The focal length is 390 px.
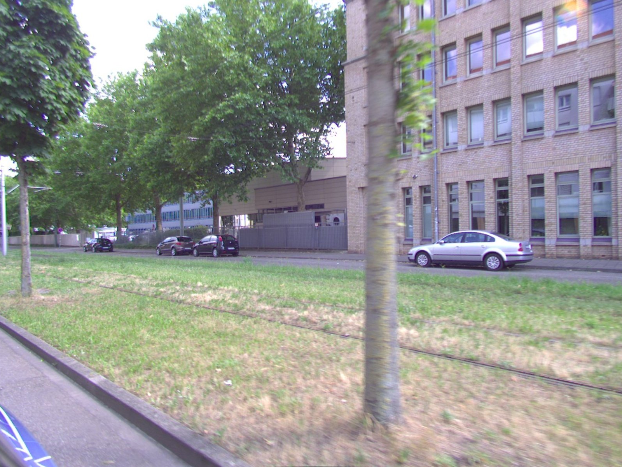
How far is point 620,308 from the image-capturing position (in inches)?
255

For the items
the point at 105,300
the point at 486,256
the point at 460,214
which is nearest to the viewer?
the point at 105,300

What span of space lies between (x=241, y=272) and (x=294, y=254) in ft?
39.0

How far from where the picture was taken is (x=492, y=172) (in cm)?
1783

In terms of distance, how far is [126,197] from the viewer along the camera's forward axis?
5003 centimetres

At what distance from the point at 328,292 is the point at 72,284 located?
28.8ft

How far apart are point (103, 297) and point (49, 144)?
3640 millimetres

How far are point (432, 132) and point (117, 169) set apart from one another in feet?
131

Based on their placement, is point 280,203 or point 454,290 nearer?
point 454,290

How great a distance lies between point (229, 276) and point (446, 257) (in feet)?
26.4

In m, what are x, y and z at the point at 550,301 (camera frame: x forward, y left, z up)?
(7.31, -4.57, -1.26)

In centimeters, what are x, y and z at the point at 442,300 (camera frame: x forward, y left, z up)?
(754, -257, -126)

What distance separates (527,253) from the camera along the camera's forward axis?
43.1ft

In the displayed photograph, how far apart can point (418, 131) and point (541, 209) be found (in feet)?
57.6

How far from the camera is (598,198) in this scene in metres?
15.5

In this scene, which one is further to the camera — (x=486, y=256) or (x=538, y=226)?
(x=538, y=226)

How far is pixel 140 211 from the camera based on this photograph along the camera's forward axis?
2114 inches

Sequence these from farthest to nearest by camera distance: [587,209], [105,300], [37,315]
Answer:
1. [587,209]
2. [105,300]
3. [37,315]

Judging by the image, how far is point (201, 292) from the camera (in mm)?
10132

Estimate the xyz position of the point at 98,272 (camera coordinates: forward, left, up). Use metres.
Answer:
(16.32, 8.83, -1.58)

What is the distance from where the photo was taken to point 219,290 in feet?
33.5

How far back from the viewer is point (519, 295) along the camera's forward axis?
8028 millimetres

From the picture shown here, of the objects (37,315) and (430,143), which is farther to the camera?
(37,315)
